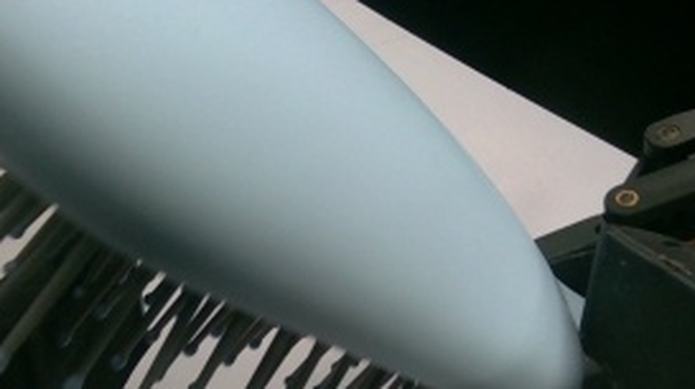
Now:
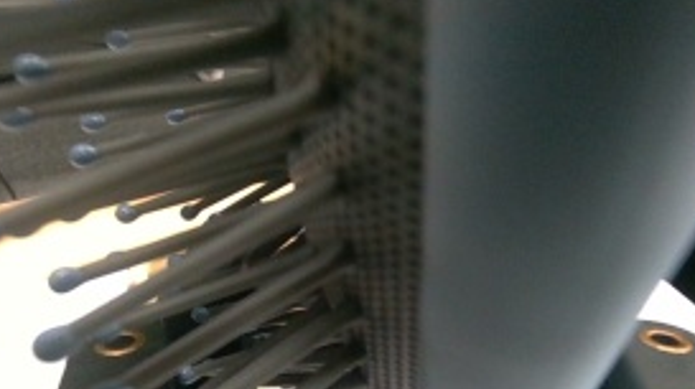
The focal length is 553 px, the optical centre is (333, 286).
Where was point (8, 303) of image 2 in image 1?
out of view
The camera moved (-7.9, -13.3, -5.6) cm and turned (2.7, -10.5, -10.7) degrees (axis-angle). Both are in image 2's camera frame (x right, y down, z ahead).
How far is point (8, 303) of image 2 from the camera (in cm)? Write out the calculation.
In image 1: out of view, so can't triangulate
Estimated depth ~ 32.2 cm
